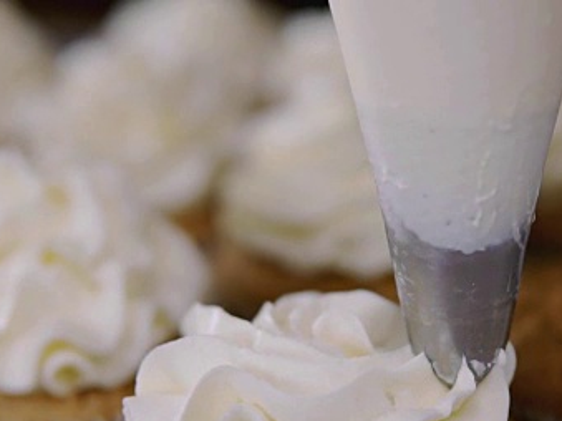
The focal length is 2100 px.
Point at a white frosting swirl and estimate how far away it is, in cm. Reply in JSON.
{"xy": [315, 400], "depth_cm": 35.6}
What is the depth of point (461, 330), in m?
0.361
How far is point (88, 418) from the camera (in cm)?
41.5
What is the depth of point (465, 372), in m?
0.362
